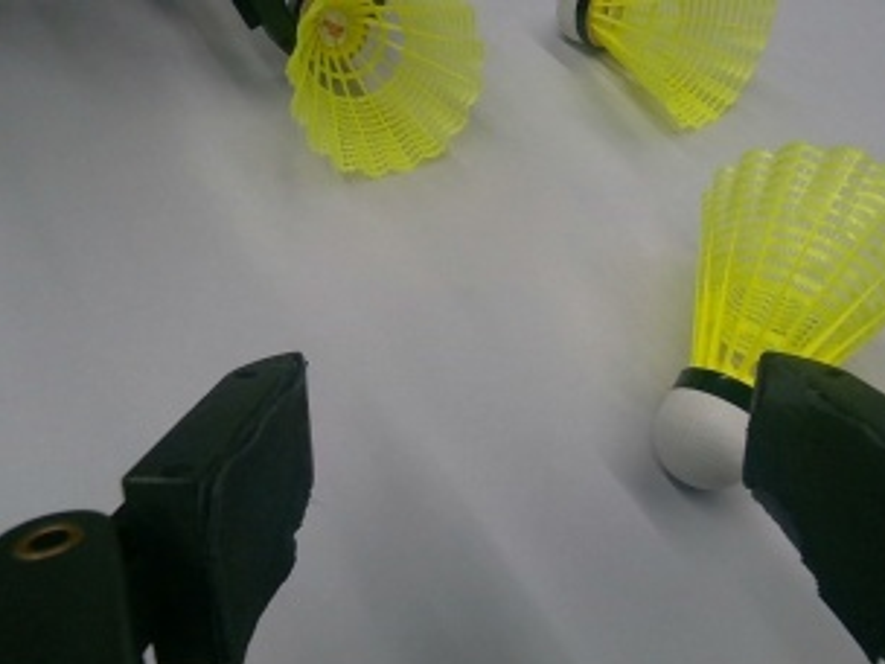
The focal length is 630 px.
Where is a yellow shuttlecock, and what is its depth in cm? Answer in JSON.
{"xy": [385, 59], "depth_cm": 21.7}
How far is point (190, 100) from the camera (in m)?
0.233
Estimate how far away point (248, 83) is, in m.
0.241
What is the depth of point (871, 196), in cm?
14.4
